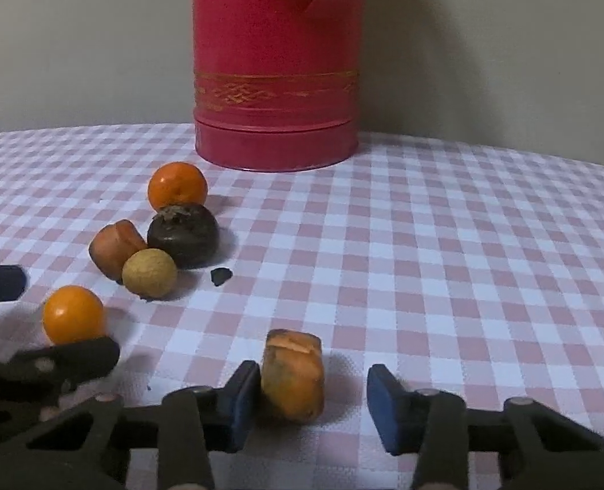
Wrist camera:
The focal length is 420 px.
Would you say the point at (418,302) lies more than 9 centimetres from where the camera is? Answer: yes
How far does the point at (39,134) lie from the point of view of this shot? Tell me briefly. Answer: About 45.8 centimetres.
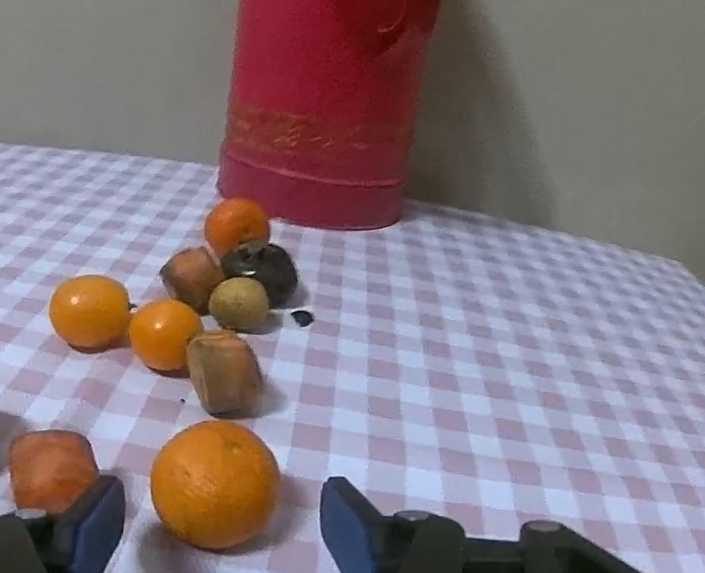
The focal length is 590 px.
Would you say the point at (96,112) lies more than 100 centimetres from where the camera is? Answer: no
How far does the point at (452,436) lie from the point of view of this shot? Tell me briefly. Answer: About 24.6 centimetres.
